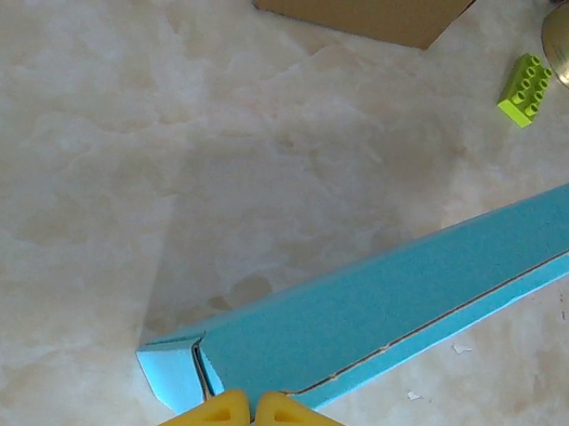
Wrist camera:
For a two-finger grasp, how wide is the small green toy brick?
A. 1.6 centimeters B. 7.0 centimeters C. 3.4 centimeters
C.
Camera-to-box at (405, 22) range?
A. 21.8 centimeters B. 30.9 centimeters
B.
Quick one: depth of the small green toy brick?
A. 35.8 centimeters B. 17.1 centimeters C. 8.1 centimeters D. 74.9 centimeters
A.
